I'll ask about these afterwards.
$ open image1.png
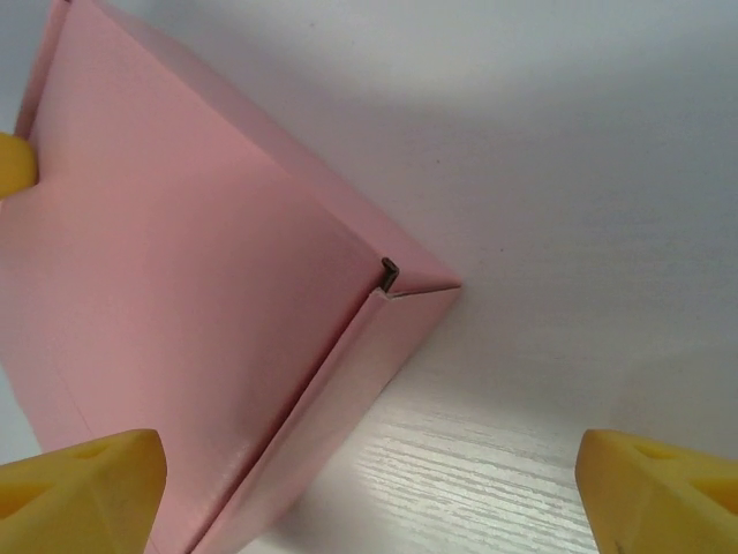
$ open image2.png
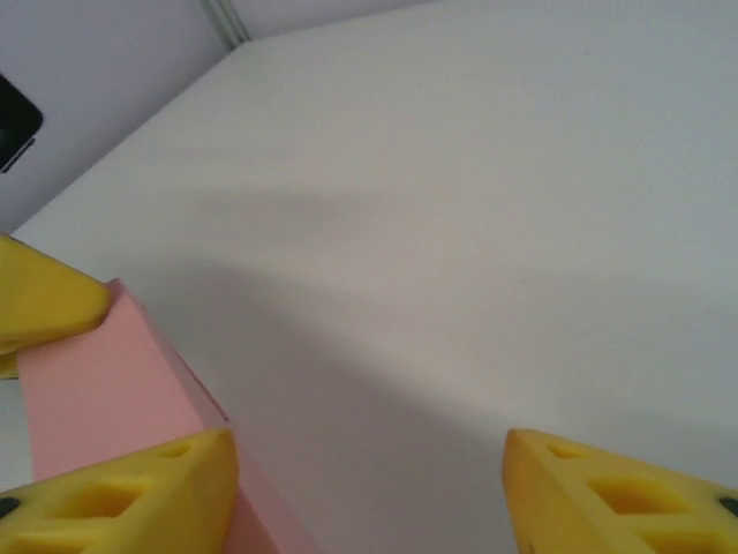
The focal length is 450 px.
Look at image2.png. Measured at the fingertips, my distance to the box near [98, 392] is 0.09 m.
